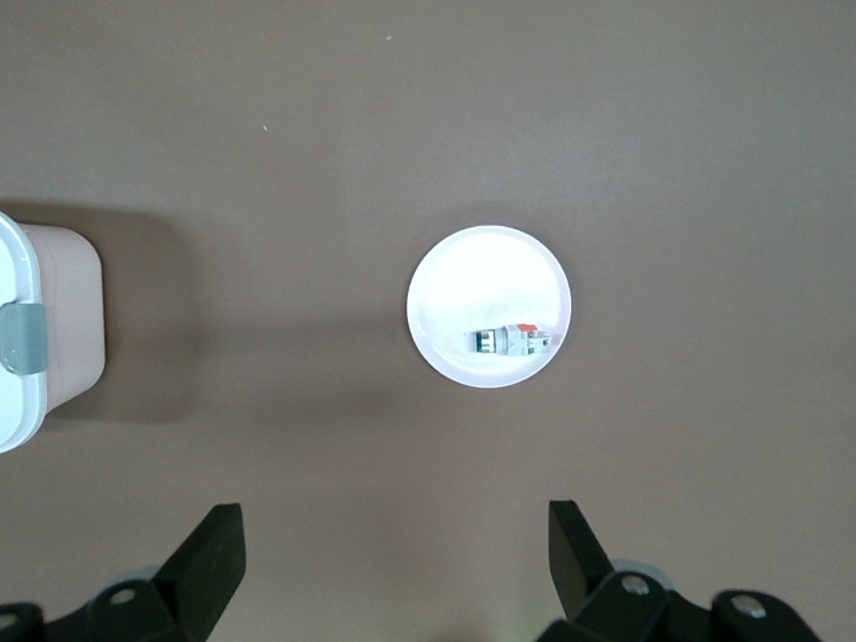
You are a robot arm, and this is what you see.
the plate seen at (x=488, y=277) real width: 18.5 centimeters.
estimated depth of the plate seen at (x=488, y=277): 58.9 centimeters.
